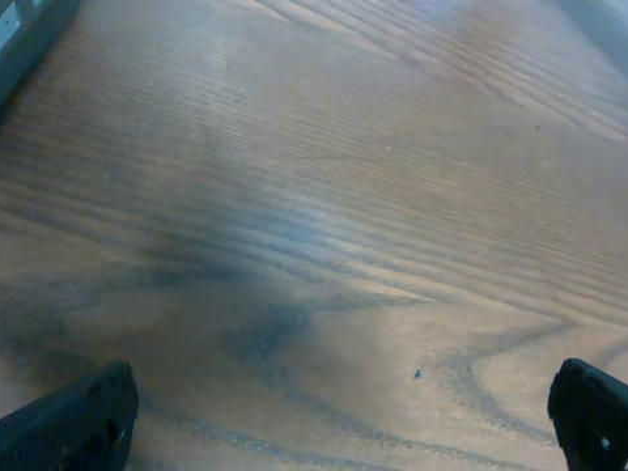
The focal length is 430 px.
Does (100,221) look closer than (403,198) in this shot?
Yes

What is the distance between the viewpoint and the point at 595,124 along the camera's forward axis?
0.371 meters

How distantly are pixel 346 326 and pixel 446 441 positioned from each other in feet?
0.245

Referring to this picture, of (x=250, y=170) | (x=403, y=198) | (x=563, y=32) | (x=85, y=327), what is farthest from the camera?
(x=563, y=32)

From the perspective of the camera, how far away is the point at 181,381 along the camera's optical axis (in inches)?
6.81

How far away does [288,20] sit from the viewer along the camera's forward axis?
279 millimetres

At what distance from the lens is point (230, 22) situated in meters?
0.259

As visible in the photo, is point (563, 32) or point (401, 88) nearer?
point (401, 88)

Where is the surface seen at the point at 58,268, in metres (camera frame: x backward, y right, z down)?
(-0.173, -0.102, 0.013)

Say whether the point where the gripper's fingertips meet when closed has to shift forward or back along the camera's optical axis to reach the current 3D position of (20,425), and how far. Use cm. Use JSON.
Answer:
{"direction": "back", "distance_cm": 2.8}

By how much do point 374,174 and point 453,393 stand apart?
0.420 feet

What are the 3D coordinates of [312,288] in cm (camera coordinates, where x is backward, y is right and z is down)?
(-20.9, -0.1, 2.6)

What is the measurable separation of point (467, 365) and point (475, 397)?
0.053 ft

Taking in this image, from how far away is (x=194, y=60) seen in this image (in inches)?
9.36

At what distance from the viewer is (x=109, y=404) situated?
0.088m

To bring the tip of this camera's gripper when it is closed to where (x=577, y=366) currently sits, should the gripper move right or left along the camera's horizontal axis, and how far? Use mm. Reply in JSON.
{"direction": "right", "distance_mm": 51}

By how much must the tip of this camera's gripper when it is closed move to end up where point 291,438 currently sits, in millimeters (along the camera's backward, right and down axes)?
(-84, -13, 52)

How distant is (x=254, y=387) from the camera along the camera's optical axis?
18.2 centimetres

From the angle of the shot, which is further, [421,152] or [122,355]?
[421,152]

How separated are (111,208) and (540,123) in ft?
1.057

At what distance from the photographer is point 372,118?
0.270 meters

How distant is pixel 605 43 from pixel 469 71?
24.1 centimetres

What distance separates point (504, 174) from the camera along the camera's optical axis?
0.974 feet

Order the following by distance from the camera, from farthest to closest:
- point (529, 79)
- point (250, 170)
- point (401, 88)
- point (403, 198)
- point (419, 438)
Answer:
point (529, 79) → point (401, 88) → point (403, 198) → point (250, 170) → point (419, 438)

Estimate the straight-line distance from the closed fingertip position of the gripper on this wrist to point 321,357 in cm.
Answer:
10.5

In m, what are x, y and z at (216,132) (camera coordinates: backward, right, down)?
(-0.224, -0.051, -0.054)

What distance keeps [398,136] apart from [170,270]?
16.4cm
